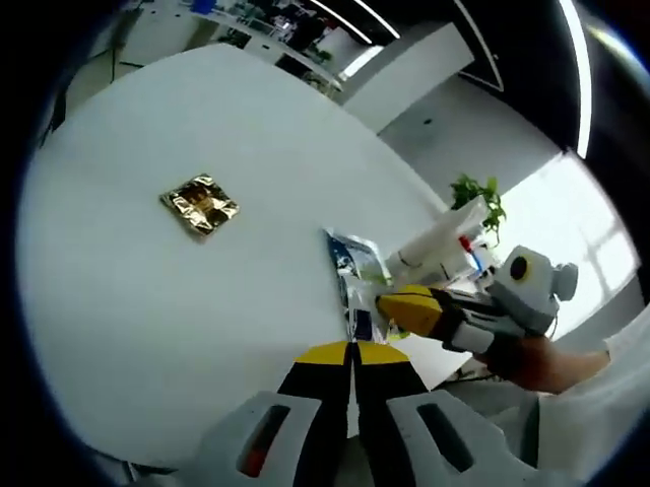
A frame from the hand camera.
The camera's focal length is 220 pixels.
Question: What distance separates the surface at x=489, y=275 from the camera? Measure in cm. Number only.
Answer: 99.6

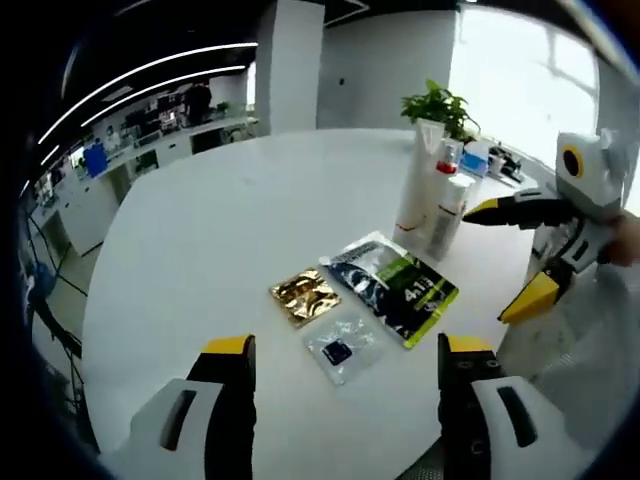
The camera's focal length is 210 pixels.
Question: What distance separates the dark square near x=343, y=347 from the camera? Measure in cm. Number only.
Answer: 19.3

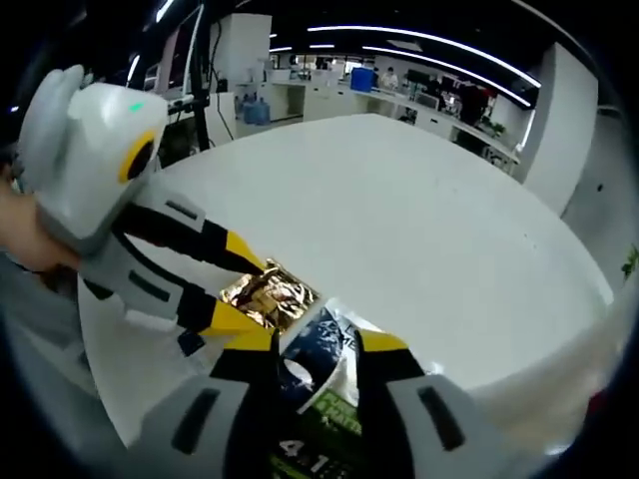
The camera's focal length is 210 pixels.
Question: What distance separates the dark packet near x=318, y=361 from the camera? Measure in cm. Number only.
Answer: 13.2

